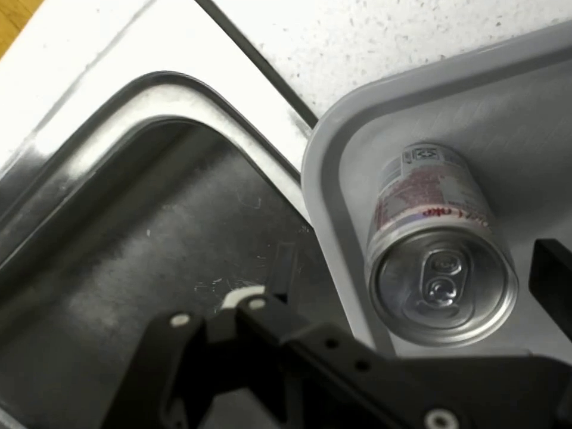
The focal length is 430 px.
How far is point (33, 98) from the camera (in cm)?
27.2
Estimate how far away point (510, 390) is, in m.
0.085
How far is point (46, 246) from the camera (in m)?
0.422
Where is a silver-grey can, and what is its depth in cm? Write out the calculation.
Position in the image: (441, 277)
Edges: (366, 274), (495, 222)
Apparent size = √((495 − 366)² + (274 − 222)²) = 139 px
Actual size ≈ 5.1 cm
Distance = focal length × actual size / apparent size = 430 × 5.1 / 139 = 15.8 cm
